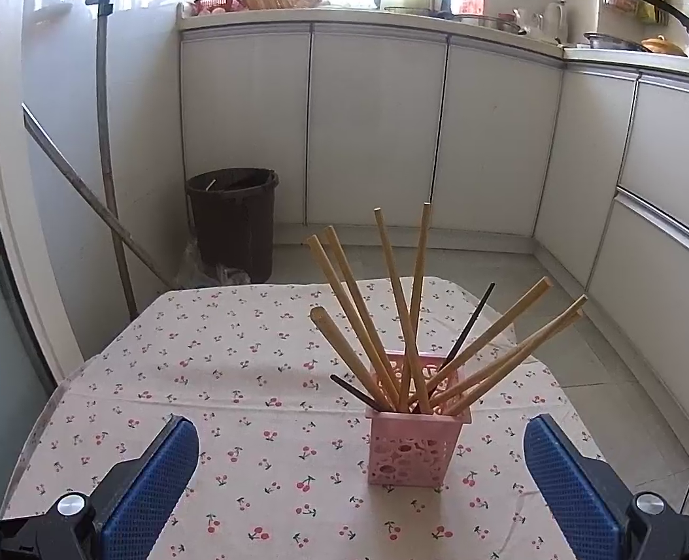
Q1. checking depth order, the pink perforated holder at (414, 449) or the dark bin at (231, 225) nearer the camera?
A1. the pink perforated holder

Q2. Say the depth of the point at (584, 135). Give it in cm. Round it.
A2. approx. 99 centimeters

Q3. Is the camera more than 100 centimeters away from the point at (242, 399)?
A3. no

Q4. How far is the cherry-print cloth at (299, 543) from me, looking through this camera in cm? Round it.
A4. approx. 27 centimeters

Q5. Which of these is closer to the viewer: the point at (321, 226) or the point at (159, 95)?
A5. the point at (159, 95)

